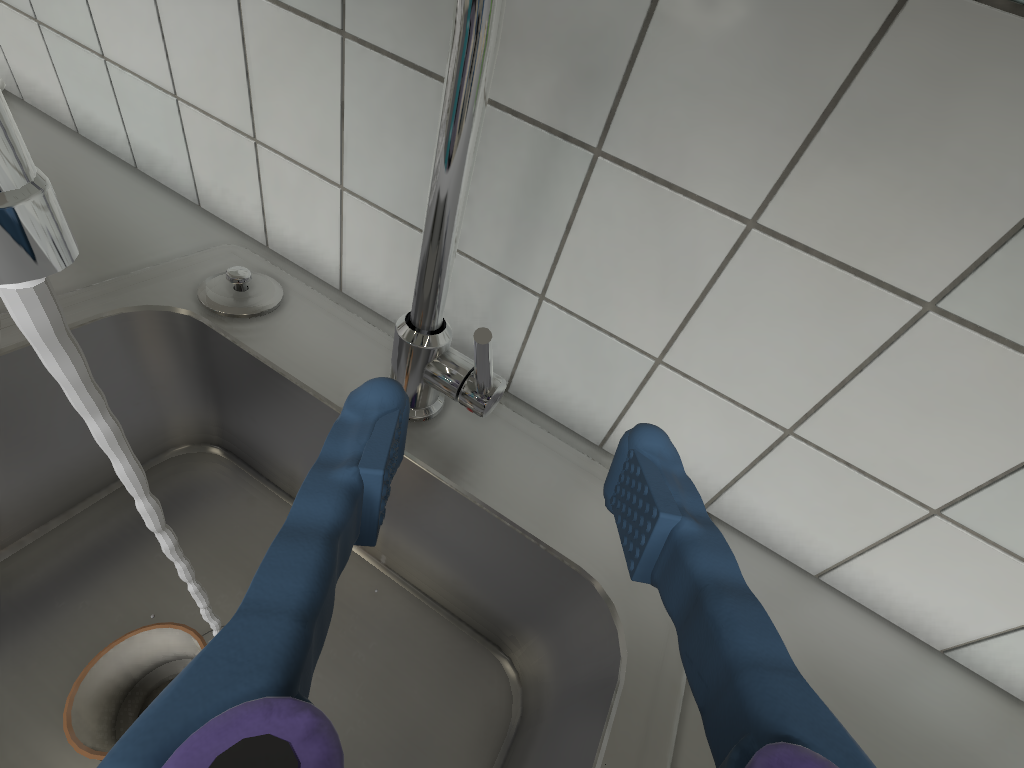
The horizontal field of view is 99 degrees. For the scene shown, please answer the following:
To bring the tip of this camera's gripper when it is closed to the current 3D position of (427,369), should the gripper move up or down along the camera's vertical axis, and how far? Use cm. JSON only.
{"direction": "up", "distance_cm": 2.9}

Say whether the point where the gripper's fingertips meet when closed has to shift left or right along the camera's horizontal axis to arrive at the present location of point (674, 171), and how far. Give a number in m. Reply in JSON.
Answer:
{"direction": "right", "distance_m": 0.094}

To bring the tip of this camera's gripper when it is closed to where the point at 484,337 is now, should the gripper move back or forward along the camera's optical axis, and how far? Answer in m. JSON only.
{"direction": "forward", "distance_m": 0.097}

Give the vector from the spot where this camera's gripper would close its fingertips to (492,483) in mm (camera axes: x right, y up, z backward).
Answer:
(-15, -57, -203)

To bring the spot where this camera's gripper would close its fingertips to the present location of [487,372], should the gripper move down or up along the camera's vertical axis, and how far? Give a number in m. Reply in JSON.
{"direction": "up", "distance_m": 0.026}

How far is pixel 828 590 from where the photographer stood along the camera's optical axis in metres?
0.356

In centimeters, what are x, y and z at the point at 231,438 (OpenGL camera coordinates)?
(-29.2, -5.7, -46.0)

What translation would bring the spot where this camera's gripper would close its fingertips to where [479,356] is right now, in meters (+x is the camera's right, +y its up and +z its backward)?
(-0.018, 0.034, -0.113)

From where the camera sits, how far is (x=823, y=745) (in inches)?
2.42

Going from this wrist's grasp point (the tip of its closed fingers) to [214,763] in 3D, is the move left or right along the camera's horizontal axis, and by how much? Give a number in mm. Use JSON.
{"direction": "left", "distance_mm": 29}

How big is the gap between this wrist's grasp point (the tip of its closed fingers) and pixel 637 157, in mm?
211

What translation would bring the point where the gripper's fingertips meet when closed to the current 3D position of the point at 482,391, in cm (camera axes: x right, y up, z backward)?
(-2.0, 1.3, -17.3)

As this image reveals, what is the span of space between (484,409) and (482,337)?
96 millimetres

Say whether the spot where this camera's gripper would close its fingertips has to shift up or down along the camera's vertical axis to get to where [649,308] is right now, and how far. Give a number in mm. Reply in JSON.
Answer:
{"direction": "up", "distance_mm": 71}

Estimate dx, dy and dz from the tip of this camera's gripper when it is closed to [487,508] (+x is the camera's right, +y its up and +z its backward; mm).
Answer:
(-18, -73, -190)

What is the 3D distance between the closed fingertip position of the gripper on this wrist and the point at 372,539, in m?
0.049

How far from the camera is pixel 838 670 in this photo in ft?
1.019

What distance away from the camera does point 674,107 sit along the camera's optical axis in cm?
24.0
